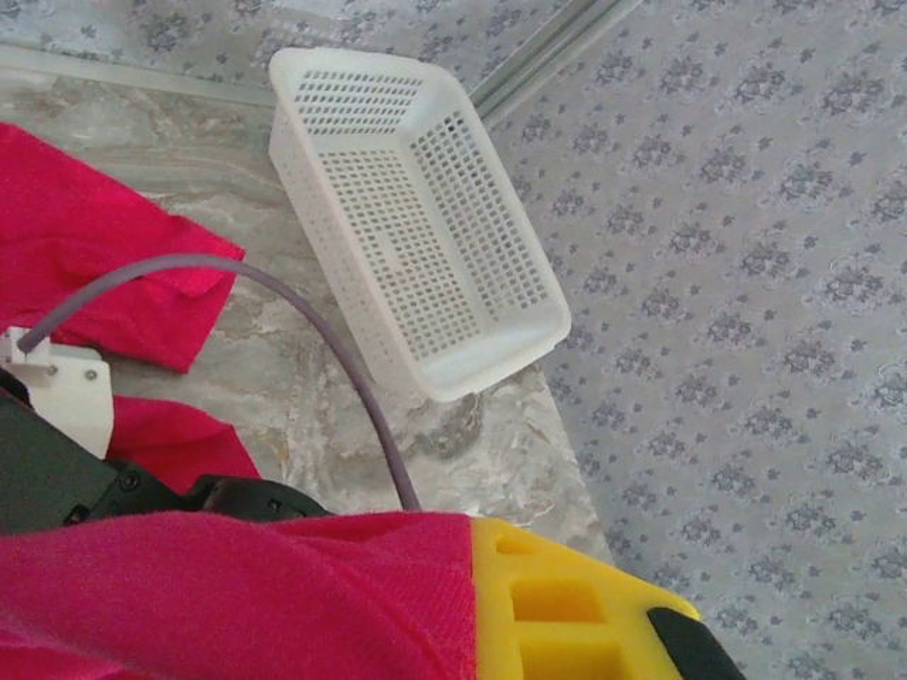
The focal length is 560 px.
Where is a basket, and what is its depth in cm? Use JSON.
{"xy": [391, 173], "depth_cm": 67.2}
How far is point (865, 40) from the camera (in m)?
0.515
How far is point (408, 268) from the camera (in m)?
0.641
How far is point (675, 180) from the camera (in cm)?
65.3
